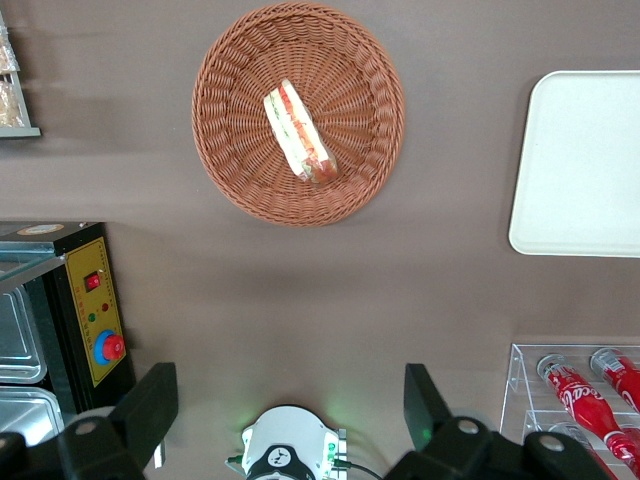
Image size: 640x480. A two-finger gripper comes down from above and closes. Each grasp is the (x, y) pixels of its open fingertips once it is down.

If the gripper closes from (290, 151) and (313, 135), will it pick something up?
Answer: No

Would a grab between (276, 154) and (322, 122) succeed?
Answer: Yes

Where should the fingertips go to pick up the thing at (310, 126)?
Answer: [[274, 149], [320, 119]]

